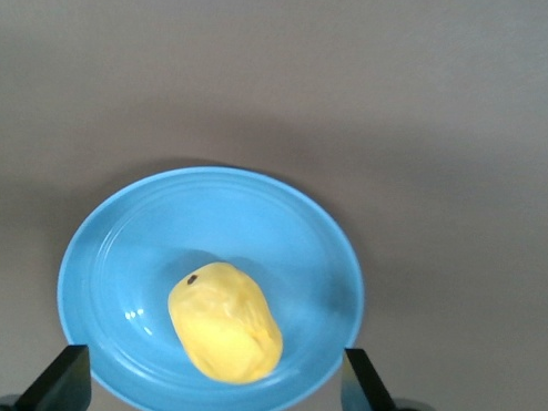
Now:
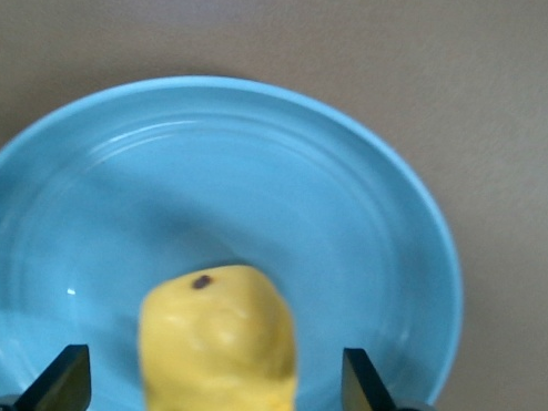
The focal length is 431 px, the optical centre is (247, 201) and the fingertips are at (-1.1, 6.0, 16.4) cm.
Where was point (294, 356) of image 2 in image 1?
[263, 310]
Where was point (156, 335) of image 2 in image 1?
[177, 315]
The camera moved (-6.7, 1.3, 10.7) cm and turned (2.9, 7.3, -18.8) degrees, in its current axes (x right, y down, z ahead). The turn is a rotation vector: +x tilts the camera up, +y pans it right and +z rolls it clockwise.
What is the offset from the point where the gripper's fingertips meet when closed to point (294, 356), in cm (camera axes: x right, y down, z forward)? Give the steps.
Match in image 1: (263, 310)
Lens distortion: small
Corrected for the turn = (263, 310) rotated by (-2.9, -7.3, 18.8) degrees = (168, 324)
Disparity in x = 168 − 294 = -126 px
Pixels from centre = 168 − 247 = -79 px
Depth = (focal length × move right − pixels from centre × move ahead) ÷ disparity = (431 × (-6.7) − (-79) × 10.7) ÷ (-126) = (-2887.7 − (-845.3)) ÷ (-126) = -2042.4 ÷ (-126) = 16.2 cm
Right of the camera = (x − centre x) × depth ÷ focal length = (294 − 247) × 16.2 ÷ 431 = 1.8 cm
Down from the camera = (y − centre y) × depth ÷ focal length = (356 − 201) × 16.2 ÷ 431 = 5.8 cm
Offset = (right, down, depth) − fingertips = (1.8, 5.8, 16.2) − (-1.1, 6.0, 16.4) = (2.9, -0.2, -0.2) cm
Between the fingers? maybe
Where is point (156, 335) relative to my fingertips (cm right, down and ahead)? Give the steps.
Match in image 1: (177, 315)
Lens distortion: small
Corrected for the turn = (177, 315) rotated by (-2.9, -7.3, 18.8) degrees = (80, 303)
Disparity in x = 80 − 156 = -76 px
Pixels from centre = 80 − 247 = -167 px
Depth = (focal length × move right − pixels from centre × move ahead) ÷ disparity = (431 × (-6.7) − (-167) × 10.7) ÷ (-76) = (-2887.7 − (-1786.9)) ÷ (-76) = -1100.8 ÷ (-76) = 14.5 cm
Right of the camera = (x − centre x) × depth ÷ focal length = (156 − 247) × 14.5 ÷ 431 = -3.1 cm
Down from the camera = (y − centre y) × depth ÷ focal length = (335 − 201) × 14.5 ÷ 431 = 4.5 cm
Offset = (right, down, depth) − fingertips = (-3.1, 4.5, 14.5) − (-1.1, 6.0, 16.4) = (-2.0, -1.5, -1.9) cm
Between the fingers? maybe
